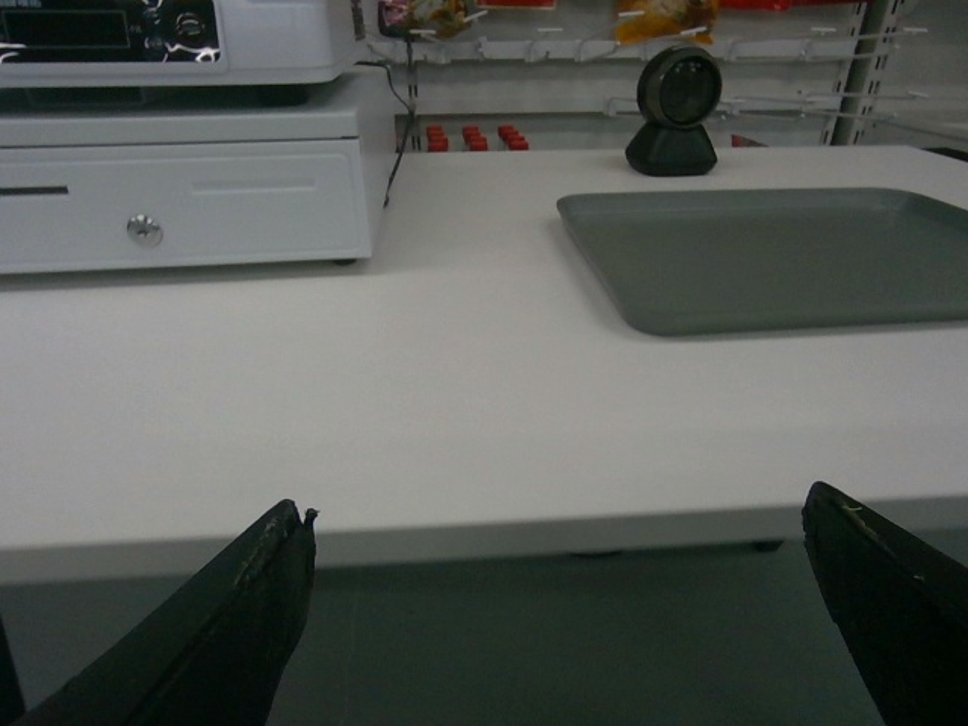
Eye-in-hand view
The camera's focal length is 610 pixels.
Operator: teleop check: sideways distance from claw to the register seen at (182, 183)?
Robot: 218 mm to the left.
Operator: Tell me how much farther the gripper must advance to line up with the register seen at (182, 183).
Robot: 348 mm.
